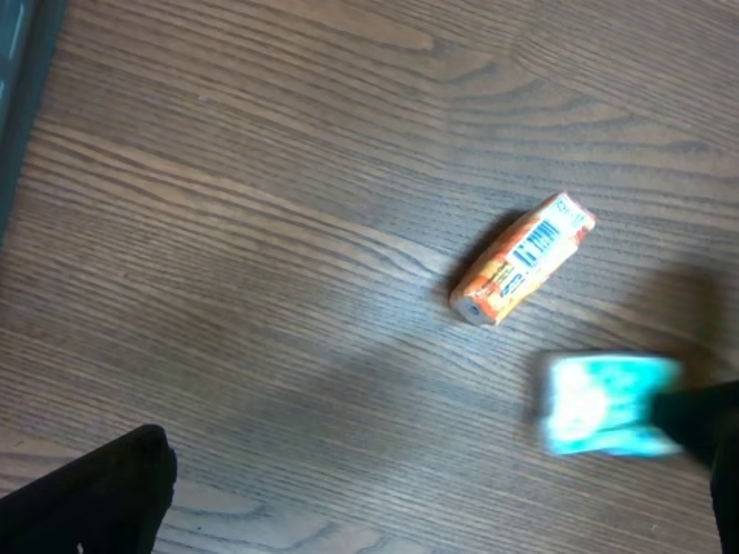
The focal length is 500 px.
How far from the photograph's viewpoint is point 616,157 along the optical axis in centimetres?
29.7

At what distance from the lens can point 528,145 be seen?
0.296 metres

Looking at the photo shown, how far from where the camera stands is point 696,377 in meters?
0.288

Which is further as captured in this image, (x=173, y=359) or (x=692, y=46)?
(x=692, y=46)

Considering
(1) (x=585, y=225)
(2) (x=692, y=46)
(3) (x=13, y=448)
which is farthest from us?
(2) (x=692, y=46)

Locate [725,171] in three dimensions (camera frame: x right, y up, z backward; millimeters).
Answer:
(229, 68, -299)

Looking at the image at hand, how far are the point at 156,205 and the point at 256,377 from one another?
0.360 feet

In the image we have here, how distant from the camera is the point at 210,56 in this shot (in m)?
0.294

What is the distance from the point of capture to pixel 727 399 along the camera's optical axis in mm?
226

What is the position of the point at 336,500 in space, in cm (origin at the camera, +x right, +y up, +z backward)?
(-1.8, -12.4, -27.8)

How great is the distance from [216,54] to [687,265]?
0.309 metres

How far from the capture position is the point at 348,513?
27.8 cm

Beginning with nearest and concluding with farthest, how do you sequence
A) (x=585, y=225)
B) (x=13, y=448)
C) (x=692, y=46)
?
(x=585, y=225) → (x=13, y=448) → (x=692, y=46)

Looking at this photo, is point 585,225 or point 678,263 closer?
point 585,225

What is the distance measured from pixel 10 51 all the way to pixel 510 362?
29.1 cm

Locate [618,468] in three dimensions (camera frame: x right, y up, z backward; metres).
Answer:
(0.148, -0.114, -0.283)

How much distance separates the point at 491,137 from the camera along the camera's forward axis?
29.5cm

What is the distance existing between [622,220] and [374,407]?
18.7cm

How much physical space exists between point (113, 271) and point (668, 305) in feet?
1.061

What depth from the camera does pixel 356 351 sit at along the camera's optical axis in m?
0.284

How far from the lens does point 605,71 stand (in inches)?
11.85

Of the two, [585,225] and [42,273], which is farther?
[42,273]

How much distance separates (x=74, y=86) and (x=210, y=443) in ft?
0.689
